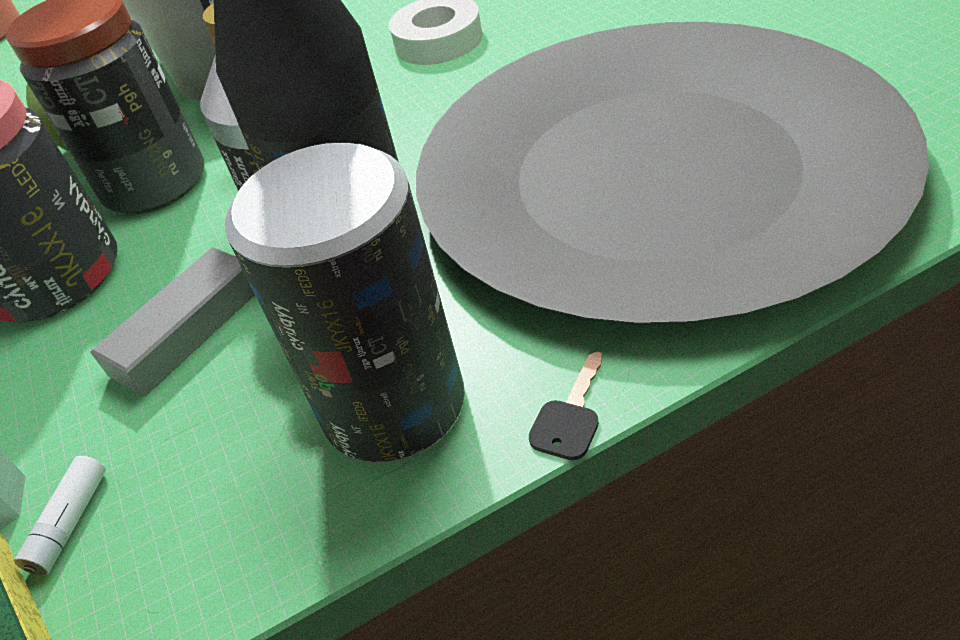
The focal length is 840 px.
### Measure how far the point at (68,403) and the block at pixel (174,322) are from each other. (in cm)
6.7 cm.

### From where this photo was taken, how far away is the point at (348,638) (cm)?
130.2 cm.

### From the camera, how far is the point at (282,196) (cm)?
29.2 cm.

